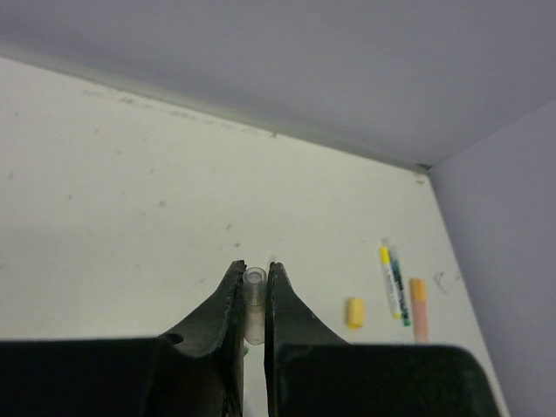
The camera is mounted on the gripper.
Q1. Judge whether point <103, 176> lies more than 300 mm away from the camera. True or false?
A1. True

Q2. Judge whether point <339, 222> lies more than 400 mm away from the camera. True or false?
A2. True

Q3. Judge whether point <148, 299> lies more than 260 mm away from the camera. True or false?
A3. True

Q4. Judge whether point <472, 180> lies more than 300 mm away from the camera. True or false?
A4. True

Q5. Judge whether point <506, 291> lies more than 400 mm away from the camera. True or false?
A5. True

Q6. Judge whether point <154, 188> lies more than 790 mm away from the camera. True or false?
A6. False

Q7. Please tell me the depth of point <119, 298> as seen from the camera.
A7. About 349 mm from the camera.

